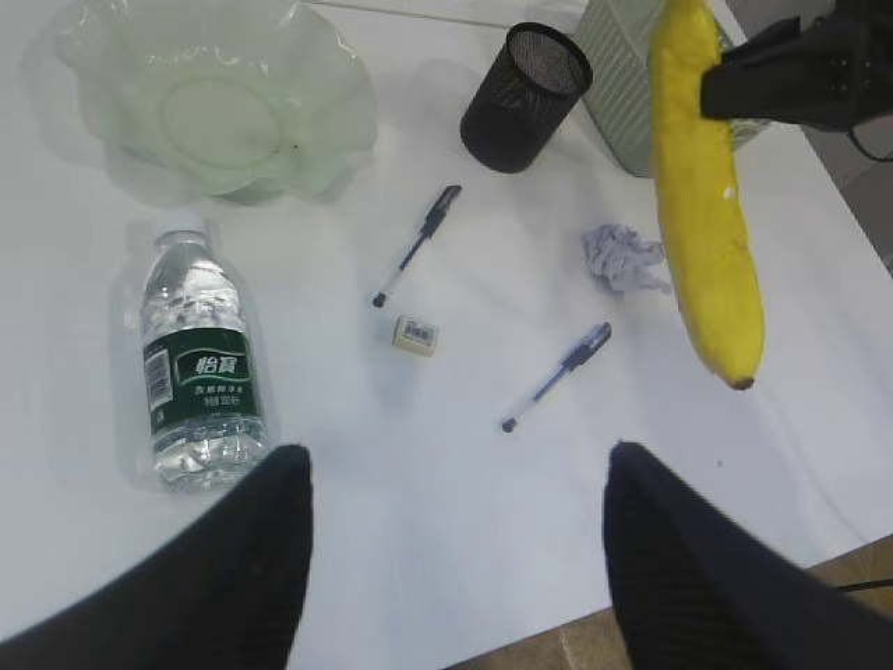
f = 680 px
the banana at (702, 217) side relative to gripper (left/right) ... right
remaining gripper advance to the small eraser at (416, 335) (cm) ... 37
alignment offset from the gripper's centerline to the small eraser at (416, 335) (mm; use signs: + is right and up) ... [-28, -126]
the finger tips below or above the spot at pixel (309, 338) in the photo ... below
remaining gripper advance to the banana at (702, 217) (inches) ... 8
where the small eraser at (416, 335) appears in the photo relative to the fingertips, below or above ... above
